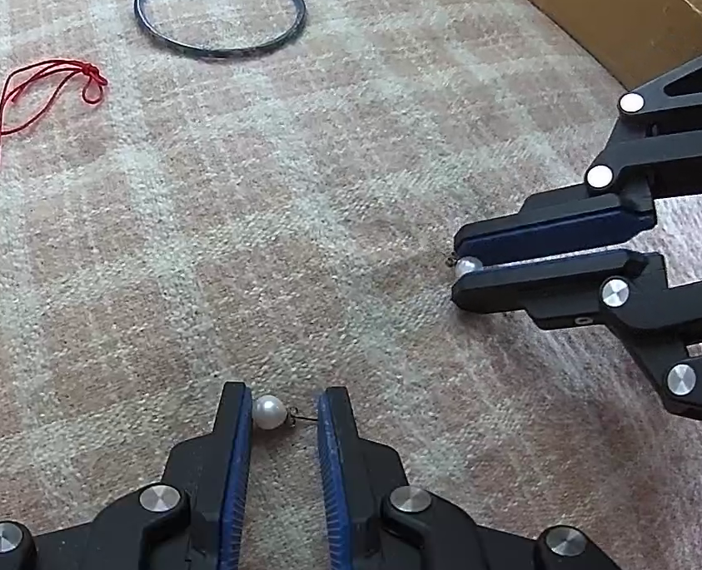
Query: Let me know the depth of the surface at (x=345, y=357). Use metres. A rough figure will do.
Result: It's roughly 0.14 m from the lens.
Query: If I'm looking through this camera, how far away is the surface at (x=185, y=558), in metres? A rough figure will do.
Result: I'd say 0.07 m.
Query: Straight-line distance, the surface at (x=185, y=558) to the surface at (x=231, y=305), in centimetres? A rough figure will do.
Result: Somewhere around 8 cm.
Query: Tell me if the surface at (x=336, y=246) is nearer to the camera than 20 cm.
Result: Yes
